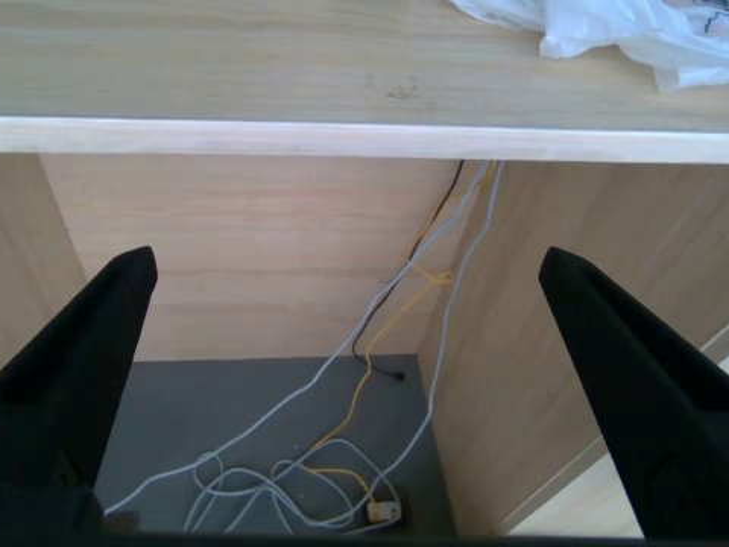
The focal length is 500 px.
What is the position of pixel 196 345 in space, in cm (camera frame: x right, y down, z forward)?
(-39.9, 17.2, 114.1)

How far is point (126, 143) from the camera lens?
0.234 metres

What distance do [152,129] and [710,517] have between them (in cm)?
24.1

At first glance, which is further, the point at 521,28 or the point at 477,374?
the point at 477,374

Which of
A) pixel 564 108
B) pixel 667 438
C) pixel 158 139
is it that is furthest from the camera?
pixel 564 108

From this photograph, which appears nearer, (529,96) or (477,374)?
(529,96)

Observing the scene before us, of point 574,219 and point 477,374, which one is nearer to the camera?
point 574,219

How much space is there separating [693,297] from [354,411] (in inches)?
30.91

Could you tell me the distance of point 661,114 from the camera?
0.296 m

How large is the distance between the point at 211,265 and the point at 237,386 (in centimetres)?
33.0

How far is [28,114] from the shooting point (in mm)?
220

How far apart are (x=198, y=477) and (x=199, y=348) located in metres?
0.292

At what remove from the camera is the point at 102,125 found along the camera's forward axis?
22.7 centimetres

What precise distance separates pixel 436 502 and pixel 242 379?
0.506 meters

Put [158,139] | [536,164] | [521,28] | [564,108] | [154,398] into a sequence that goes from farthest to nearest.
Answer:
[154,398] > [536,164] > [521,28] > [564,108] > [158,139]

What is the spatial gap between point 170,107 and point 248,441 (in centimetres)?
95.9

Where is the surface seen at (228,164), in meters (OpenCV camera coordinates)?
(-0.230, -0.180, 0.819)

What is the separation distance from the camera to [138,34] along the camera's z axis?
0.285 meters

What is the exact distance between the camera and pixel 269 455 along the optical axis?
1060 millimetres

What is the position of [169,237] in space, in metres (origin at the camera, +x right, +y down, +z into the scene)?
(-0.367, -0.066, 0.901)

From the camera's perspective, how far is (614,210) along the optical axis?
0.604 metres

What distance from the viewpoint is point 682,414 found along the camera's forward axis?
3.42 inches

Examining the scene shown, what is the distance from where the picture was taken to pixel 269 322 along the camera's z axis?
1.114 meters
